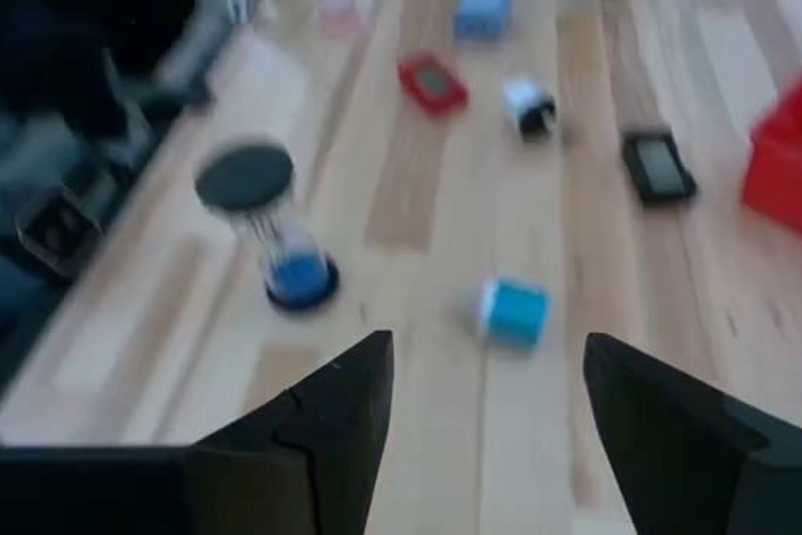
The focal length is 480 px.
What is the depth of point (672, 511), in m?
0.073
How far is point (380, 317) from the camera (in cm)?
29.3
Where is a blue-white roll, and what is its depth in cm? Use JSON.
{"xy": [514, 311], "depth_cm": 25.7}
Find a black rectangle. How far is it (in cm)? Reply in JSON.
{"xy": [657, 164], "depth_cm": 33.4}
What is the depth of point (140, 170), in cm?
38.0
